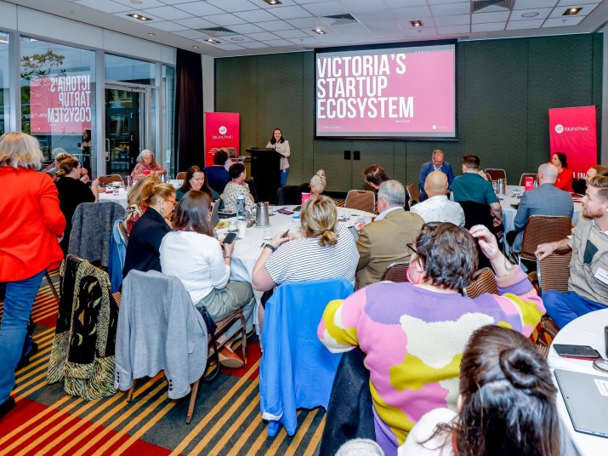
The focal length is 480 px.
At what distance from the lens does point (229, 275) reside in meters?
3.19

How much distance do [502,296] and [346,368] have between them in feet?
1.90

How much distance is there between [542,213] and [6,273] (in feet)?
14.6

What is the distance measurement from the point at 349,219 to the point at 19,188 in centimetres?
285

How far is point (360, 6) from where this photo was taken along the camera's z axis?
7150 mm

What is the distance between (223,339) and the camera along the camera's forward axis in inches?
133

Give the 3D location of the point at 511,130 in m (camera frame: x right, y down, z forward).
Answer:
(4.31, -2.02, 10.03)

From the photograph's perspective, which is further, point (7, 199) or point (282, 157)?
point (282, 157)

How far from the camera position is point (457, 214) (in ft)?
14.9

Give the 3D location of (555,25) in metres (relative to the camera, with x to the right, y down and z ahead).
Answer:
(4.47, -3.59, 8.58)

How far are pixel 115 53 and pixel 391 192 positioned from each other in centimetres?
786

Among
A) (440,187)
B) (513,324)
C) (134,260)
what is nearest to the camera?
(513,324)

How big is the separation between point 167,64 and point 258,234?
8309 mm

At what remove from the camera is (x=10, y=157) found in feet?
8.78

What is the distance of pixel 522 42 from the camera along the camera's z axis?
9.69 meters

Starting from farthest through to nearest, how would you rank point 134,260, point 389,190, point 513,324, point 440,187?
point 440,187 → point 389,190 → point 134,260 → point 513,324

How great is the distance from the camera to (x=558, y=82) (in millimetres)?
9578

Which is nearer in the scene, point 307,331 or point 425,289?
point 425,289

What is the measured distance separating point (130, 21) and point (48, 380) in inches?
272

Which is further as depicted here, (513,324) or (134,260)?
(134,260)

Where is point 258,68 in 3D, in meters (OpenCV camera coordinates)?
(-1.12, -3.98, 12.01)

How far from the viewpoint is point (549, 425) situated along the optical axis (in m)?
0.85

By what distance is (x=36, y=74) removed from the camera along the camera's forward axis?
7981 millimetres
